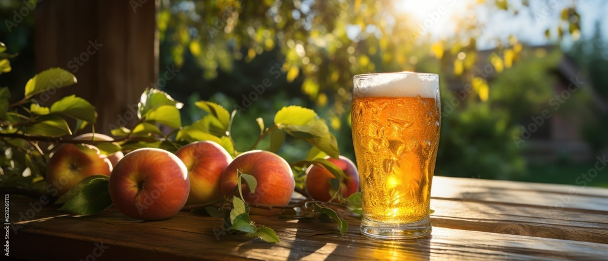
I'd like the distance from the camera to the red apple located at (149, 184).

About 73.5cm

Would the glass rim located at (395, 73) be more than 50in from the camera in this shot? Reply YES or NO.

NO

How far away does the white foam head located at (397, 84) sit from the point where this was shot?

About 71.3cm

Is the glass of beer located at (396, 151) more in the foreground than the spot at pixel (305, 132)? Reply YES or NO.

YES

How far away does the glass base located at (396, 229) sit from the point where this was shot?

About 70.3cm

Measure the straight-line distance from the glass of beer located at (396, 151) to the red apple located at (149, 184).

About 23.2cm

